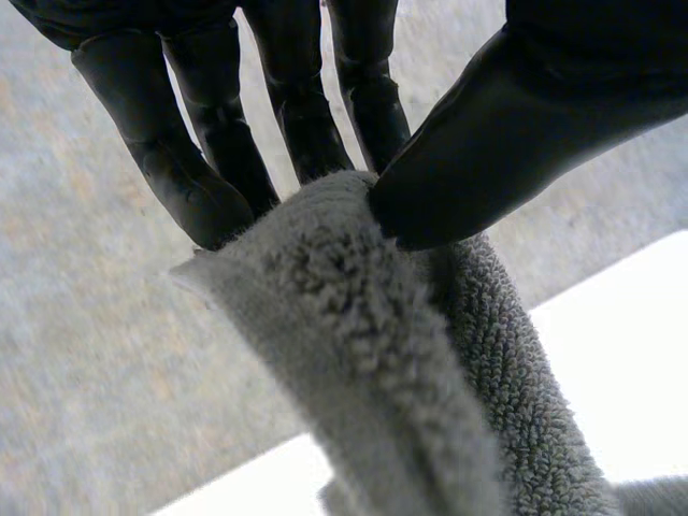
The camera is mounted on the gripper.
camera proximity the spot at pixel <602, 213> vs the spot at pixel <73, 142> ... spot at pixel <73, 142>
the spot at pixel <673, 184> z distance from camera (inches) ... 32.6
depth of the spot at pixel <135, 313> (inches) ... 22.1
